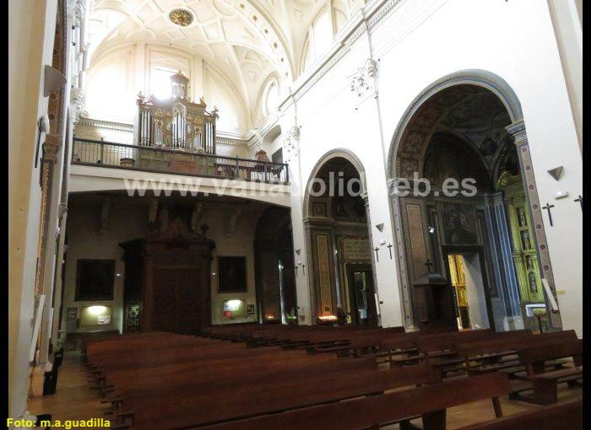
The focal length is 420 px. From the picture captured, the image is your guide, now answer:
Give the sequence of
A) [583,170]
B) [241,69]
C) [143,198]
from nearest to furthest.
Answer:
[583,170]
[143,198]
[241,69]

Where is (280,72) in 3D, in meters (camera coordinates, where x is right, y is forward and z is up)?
(-0.50, 14.16, 4.87)

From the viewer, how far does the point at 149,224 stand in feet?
45.1

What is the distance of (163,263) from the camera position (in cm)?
1355

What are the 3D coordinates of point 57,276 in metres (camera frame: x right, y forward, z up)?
(-5.45, 9.55, -1.40)

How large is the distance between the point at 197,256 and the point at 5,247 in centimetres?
1269

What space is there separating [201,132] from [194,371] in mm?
12168

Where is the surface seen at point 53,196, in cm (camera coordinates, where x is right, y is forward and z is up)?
(-354, 609, 27)

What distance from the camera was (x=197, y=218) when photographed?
48.3 ft

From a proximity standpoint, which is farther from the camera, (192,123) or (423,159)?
(192,123)

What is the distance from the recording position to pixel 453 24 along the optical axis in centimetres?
800

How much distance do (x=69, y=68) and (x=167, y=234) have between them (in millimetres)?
8024

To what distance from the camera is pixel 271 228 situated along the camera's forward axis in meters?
15.9

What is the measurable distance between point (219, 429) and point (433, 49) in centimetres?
845

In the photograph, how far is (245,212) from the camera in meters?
15.9

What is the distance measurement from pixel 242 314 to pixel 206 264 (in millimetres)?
2302

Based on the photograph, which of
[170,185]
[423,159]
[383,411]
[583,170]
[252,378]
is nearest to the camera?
[583,170]

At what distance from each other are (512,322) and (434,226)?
315cm

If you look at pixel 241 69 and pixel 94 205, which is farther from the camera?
pixel 241 69

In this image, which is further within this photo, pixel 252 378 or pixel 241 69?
pixel 241 69

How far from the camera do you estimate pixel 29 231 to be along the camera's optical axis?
2389mm

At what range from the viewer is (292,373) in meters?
3.27

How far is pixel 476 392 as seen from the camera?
2.61m
